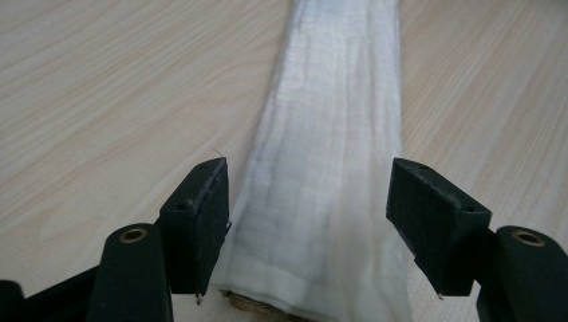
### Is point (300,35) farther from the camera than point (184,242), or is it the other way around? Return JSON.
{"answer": "point (300,35)"}

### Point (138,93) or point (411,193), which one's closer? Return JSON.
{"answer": "point (411,193)"}

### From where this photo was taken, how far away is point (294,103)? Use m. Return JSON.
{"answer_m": 0.17}

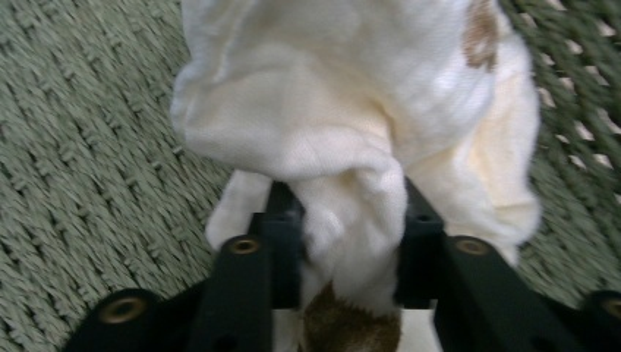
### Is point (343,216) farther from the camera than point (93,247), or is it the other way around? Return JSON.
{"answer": "point (93,247)"}

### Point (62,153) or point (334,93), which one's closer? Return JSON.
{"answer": "point (334,93)"}

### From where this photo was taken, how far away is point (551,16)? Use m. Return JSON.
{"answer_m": 0.12}

